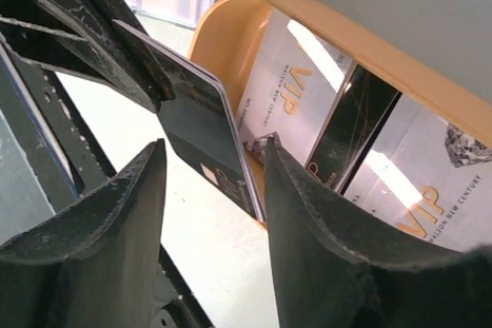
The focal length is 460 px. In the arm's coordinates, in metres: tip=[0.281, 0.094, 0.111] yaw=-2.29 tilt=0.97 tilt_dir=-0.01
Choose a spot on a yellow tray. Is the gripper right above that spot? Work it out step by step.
Yellow tray: at (229, 33)
Going straight down, the gripper lands at: (228, 145)
Gap right in the picture ≈ -0.065 m
Gap up in the picture ≈ 0.031 m
Picture right, in the arm's axes = (cos(yaw), sin(yaw)) = (cos(-2.29), sin(-2.29)) = (-0.659, -0.752)
Picture up, in the arm's axes = (-sin(yaw), cos(yaw)) = (0.752, -0.659)
Move = gap right * picture right + gap up * picture up = -0.065 * (-0.659, -0.752) + 0.031 * (0.752, -0.659) = (0.066, 0.028) m
Target = tip + move = (0.281, 0.094) + (0.066, 0.028) = (0.347, 0.122) m
Distance to move = sqrt(0.066^2 + 0.028^2) = 0.072 m
Lined up (within 0.02 m)? 0.072 >= 0.02, so no
